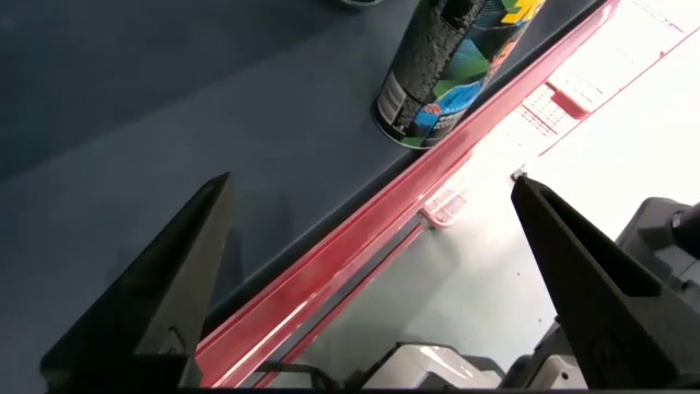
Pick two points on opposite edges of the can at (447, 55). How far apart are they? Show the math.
Physical size ≈ 6.0 cm
Edge pixels: (408, 29), (486, 81)
Size in the image = √((486 - 408)² + (81 - 29)²) = 94 px
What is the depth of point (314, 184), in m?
0.250
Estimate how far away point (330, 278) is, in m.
0.257
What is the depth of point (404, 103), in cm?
25.6
